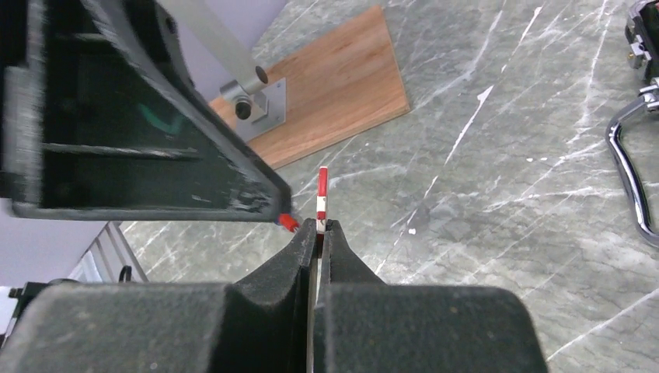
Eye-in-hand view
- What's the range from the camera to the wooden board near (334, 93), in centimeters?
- Roughly 46.0 cm.
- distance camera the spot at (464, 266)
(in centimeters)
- Approximately 28.4 cm.
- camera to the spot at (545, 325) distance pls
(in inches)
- It's 9.3 in away.
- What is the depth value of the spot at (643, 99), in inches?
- About 9.7 in from the camera.
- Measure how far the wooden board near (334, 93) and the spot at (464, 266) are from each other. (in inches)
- Roughly 11.2 in.
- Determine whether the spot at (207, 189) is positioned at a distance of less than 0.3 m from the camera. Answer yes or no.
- Yes.
